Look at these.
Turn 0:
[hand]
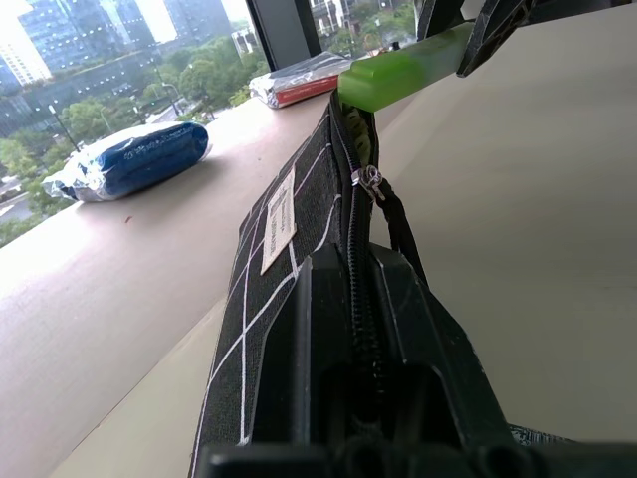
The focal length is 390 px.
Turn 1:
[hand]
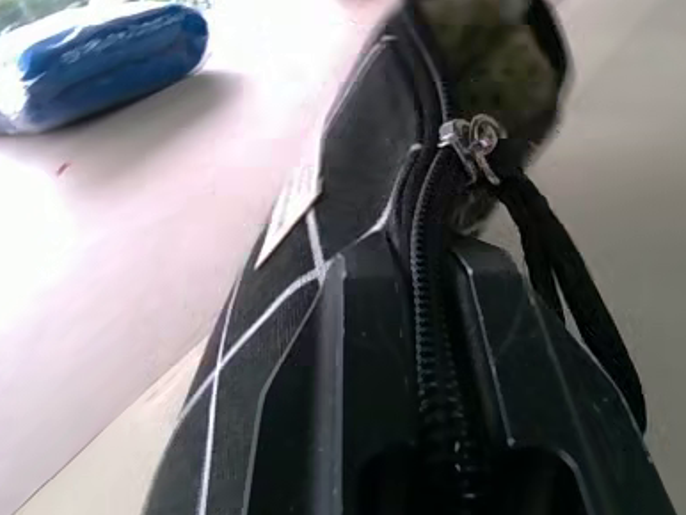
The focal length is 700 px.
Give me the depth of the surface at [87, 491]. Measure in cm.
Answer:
approximately 21.2 cm
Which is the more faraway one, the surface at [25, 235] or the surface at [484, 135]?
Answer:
the surface at [25, 235]
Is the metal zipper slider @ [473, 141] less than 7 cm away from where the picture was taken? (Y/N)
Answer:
N
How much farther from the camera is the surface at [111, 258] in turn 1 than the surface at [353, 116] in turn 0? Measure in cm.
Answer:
19.1 cm
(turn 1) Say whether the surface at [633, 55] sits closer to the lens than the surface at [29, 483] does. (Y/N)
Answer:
N
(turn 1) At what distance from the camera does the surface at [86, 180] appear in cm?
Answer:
approximately 42.5 cm
